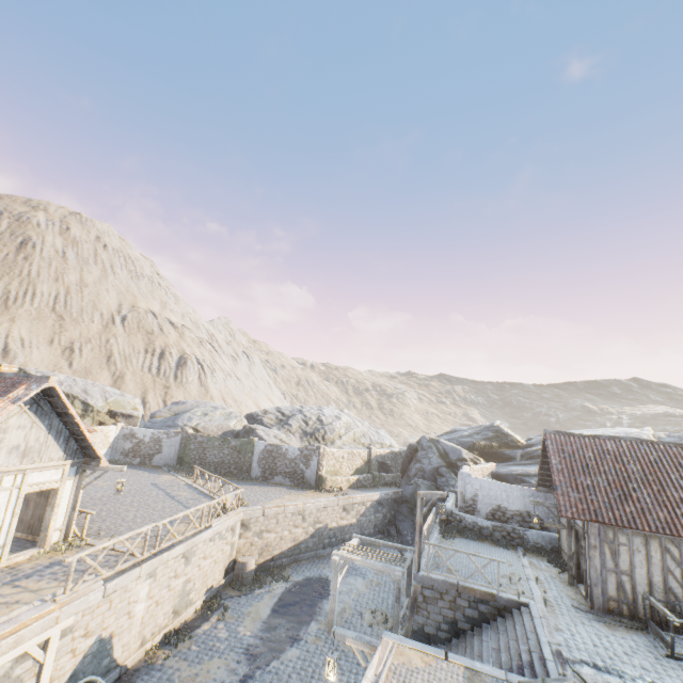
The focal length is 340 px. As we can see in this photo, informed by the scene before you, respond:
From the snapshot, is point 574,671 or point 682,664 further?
point 682,664

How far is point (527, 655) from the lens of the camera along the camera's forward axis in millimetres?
9688

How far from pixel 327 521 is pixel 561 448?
15308 mm

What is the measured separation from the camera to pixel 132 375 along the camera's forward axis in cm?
5281

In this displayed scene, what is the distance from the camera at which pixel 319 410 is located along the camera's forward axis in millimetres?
42031

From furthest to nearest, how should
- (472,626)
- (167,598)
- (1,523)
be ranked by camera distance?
1. (167,598)
2. (472,626)
3. (1,523)

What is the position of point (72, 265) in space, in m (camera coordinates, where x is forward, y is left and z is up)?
(67.25, 53.06, 15.03)

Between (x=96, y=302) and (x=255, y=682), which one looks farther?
(x=96, y=302)

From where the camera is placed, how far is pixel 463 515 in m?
19.4

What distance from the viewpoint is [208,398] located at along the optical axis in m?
57.0

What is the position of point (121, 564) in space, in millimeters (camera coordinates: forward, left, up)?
(11852, 7648, -7722)

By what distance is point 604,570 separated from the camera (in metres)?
11.9

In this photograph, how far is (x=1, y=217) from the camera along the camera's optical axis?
66.1m

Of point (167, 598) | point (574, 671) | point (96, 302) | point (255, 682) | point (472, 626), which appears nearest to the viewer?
point (574, 671)

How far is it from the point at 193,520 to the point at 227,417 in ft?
66.1

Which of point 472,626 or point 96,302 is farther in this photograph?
point 96,302

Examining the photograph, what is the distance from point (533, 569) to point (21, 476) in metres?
20.2

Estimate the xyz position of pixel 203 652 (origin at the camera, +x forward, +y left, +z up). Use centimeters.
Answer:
(1266, 512, -1154)

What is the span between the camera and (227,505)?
57.6 ft

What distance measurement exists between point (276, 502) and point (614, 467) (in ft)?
58.5

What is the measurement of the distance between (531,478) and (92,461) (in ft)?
90.3

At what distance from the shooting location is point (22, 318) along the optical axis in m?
50.5

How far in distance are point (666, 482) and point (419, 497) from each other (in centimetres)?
918
